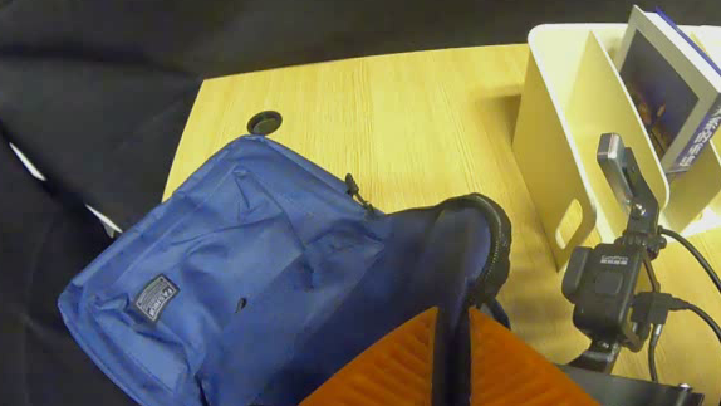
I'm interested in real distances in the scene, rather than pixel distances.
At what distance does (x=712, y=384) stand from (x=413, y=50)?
71.9 centimetres

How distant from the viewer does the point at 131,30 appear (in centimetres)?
50.4

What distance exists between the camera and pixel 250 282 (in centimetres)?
35.6

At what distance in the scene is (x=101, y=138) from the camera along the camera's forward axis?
64.4cm

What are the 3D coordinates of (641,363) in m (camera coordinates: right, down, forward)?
(0.282, 0.211, 0.320)

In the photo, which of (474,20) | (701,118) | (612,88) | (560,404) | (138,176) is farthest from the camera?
(138,176)

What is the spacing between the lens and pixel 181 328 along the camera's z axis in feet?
1.07

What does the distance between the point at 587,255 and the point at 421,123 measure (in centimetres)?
37.4

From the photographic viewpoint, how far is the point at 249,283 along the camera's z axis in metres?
0.35

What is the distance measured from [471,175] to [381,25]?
307 millimetres

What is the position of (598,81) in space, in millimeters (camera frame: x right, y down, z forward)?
(274, -158, 385)

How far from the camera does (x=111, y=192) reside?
2.454 feet

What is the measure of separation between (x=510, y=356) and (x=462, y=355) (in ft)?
0.05

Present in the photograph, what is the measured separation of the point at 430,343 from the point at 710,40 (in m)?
0.57

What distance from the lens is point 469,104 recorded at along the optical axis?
57.0 cm

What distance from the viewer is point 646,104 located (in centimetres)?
33.7

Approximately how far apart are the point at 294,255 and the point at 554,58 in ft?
1.26

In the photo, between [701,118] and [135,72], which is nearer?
[701,118]

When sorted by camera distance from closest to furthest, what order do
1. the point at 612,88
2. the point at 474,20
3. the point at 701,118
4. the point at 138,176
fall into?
the point at 701,118 → the point at 612,88 → the point at 474,20 → the point at 138,176

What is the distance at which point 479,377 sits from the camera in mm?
99

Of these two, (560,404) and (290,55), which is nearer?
(560,404)

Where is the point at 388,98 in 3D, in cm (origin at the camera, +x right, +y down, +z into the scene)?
(4.1, -18.1, 59.5)

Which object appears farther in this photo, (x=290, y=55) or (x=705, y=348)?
(x=290, y=55)
